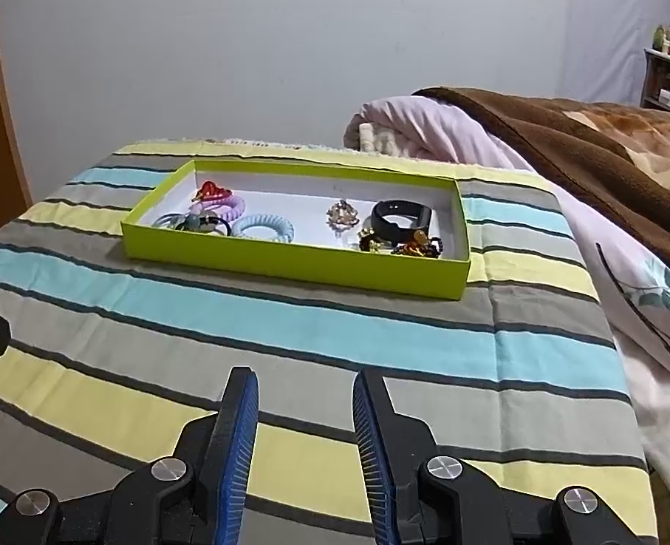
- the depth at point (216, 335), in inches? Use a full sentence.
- From the lens, point (216, 335) is about 11.4 in away.
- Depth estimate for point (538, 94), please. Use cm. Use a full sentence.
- Seen from the camera, point (538, 94) lies at a depth of 167.6 cm.
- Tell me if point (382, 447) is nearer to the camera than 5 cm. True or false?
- False.
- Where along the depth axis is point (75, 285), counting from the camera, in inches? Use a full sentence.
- Point (75, 285) lies at roughly 12.8 in from the camera.
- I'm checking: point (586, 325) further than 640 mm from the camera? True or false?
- False.
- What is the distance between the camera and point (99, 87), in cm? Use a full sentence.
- Point (99, 87) appears at a camera distance of 117.8 cm.
